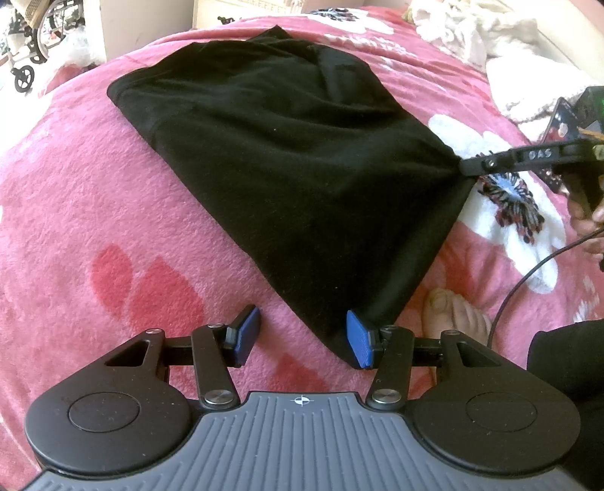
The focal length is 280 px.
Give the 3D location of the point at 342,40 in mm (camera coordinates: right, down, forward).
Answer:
(54, -283, 308)

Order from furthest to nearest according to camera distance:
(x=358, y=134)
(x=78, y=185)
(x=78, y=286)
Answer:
1. (x=358, y=134)
2. (x=78, y=185)
3. (x=78, y=286)

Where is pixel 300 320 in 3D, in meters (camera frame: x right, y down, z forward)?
(-0.001, 0.039, 0.152)

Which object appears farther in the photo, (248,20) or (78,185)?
(248,20)

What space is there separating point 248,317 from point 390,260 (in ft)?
0.327

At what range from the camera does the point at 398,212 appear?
188mm

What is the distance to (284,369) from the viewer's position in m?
0.140

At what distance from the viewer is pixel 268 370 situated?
138 millimetres

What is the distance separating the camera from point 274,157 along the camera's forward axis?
0.172 m

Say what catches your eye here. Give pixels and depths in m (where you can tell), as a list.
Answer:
- pink flowered blanket (94, 188): 0.148 m
- dark-clad leg (566, 358)
- black cable (552, 255)
- black garment (295, 159): 0.175 m
- wheelchair (26, 45)

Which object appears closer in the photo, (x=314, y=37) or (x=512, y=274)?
(x=512, y=274)

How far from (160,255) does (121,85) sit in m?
0.153

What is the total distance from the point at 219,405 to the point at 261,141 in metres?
0.162

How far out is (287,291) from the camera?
0.484 feet

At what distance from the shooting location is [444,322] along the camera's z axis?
0.181 meters

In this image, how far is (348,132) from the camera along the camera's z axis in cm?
20.6

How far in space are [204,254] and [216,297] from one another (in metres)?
0.026

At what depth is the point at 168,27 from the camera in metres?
0.873
